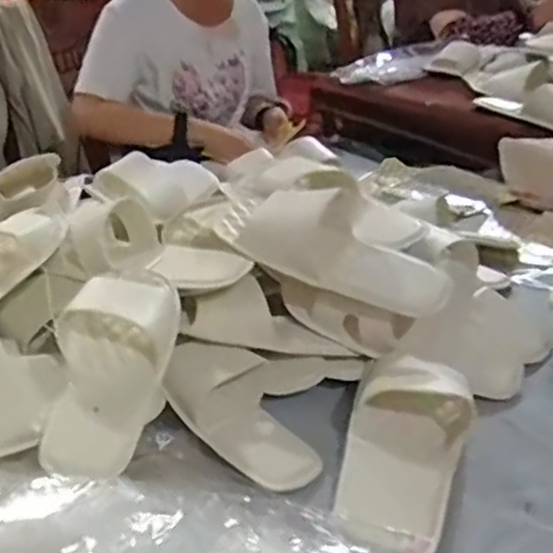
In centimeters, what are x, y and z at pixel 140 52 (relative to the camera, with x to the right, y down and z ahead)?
(-24.6, -40.6, 125.8)

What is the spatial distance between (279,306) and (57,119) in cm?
94.5

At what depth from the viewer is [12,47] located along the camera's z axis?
1402mm

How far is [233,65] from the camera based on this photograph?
1.36 m

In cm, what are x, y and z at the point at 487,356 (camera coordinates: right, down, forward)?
(22.2, 8.4, 74.9)

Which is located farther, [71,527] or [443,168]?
[443,168]

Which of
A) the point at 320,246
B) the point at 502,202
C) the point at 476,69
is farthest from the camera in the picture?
the point at 476,69

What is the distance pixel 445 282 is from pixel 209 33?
794 mm

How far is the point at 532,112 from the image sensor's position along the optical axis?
3.954ft

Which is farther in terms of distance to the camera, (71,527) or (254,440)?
(254,440)

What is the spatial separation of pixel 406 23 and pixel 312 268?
1344 millimetres

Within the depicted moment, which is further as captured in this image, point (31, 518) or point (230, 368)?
point (230, 368)

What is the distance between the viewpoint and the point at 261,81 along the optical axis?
1447mm

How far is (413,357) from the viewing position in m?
0.70

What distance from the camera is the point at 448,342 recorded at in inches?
28.44

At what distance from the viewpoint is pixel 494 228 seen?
1101 millimetres

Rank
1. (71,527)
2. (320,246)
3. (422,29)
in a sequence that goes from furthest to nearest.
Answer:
1. (422,29)
2. (320,246)
3. (71,527)

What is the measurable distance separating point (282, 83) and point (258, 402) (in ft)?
3.85

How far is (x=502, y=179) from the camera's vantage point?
119.0cm

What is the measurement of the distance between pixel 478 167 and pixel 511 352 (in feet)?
1.80

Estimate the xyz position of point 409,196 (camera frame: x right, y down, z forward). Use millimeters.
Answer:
(216, -131, 1147)

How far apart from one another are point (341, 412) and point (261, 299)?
13.9cm

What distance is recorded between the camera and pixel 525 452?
25.89 inches
